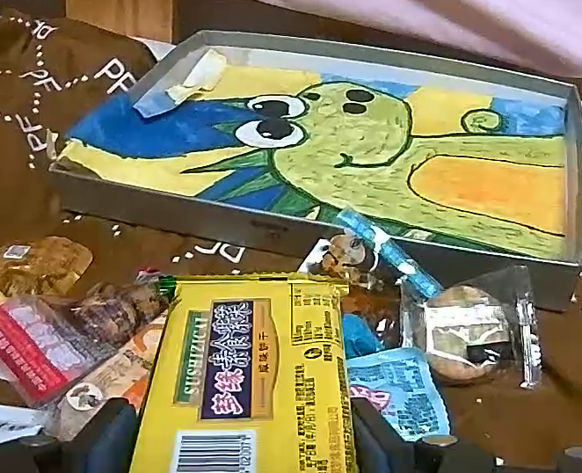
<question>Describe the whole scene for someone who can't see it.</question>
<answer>A wrist or hand-held camera looks over a brown cloth with white lettering, where several wrapped snacks are scattered. A yellow packet is up close at the bottom, between the dark gripper parts. Behind the snacks lies a shallow grey-edged box or frame with a bright painting of a smiling, big-eyed green creature.</answer>
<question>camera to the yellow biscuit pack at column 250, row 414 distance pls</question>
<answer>Roughly 13.0 centimeters.</answer>
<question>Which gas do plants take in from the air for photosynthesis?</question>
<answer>Carbon dioxide</answer>
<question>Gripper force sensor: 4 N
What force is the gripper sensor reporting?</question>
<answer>The gripper force sensor is reporting 4 N.</answer>
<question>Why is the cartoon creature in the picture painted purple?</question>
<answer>The creature isn't purple; it's painted green.</answer>
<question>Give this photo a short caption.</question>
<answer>Packaged snacks beside a cartoon painting</answer>
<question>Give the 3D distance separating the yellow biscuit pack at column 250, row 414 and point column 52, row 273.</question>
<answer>Roughly 27.4 centimeters.</answer>
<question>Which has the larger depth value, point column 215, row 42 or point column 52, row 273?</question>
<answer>Point column 215, row 42.</answer>
